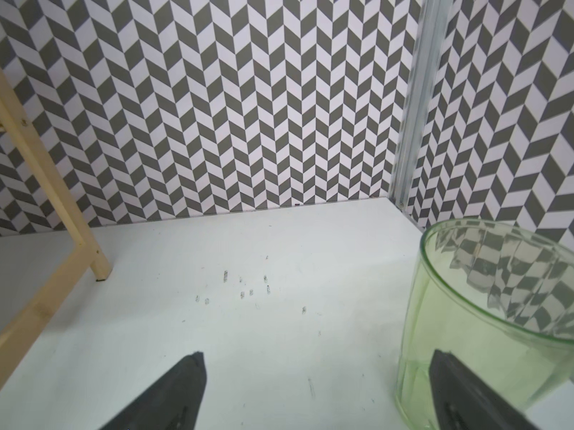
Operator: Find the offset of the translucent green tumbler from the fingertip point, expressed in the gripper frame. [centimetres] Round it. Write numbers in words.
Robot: Right by eight centimetres, then up by one centimetre, then forward by one centimetre.
